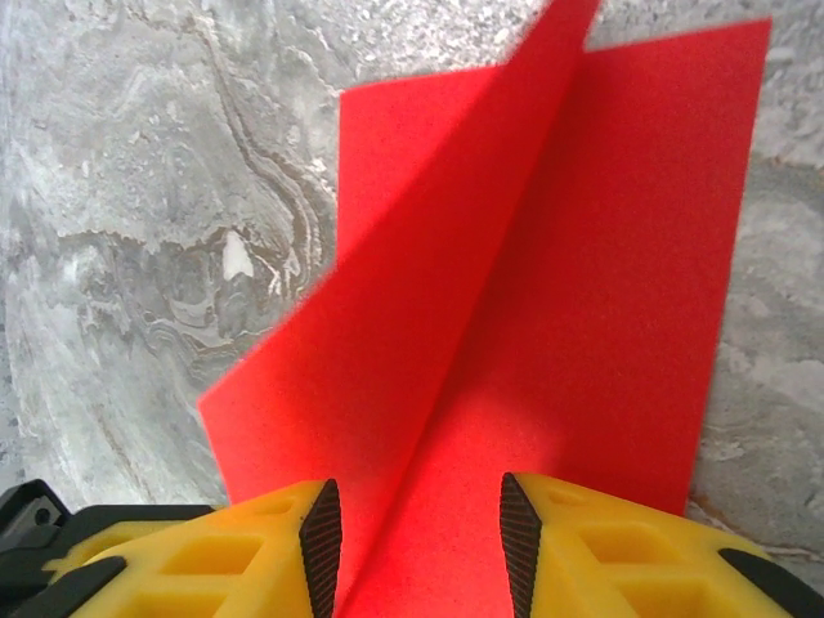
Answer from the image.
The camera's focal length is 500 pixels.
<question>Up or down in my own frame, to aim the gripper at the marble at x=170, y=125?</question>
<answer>Up.</answer>
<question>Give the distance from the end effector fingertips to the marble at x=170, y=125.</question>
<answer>18.9 cm.</answer>
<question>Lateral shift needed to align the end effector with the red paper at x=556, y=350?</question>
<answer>Right: 2.6 cm.</answer>
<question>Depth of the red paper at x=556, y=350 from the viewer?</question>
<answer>9.5 cm.</answer>
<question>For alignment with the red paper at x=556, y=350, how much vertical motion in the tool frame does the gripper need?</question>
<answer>Up: 2.4 cm.</answer>
